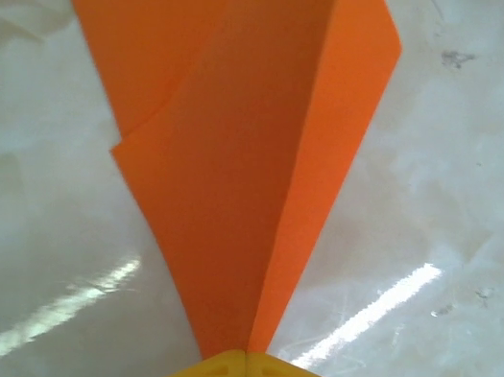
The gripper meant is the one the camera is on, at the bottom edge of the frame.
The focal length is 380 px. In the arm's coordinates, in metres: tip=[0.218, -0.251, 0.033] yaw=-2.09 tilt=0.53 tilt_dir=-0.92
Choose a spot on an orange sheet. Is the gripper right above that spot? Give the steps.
Orange sheet: at (244, 129)
Spot straight below the gripper: (231, 348)
Offset right in the picture ≈ 0.003 m
Offset up in the picture ≈ 0.067 m
Picture right, in the arm's axes = (cos(yaw), sin(yaw)) = (cos(-2.09), sin(-2.09)) = (-0.496, -0.868)
Picture up, in the arm's axes = (-sin(yaw), cos(yaw)) = (0.868, -0.496)
Move = offset right · picture right + offset up · picture up = 0.003 · (-0.496, -0.868) + 0.067 · (0.868, -0.496) = (0.057, -0.036) m
Goal = tip + move = (0.218, -0.251) + (0.057, -0.036) = (0.275, -0.287) m
Length of the move = √(0.057² + (-0.036)²) = 0.067 m
Lined up (within 0.02 m)? 0.067 ≥ 0.02, so no
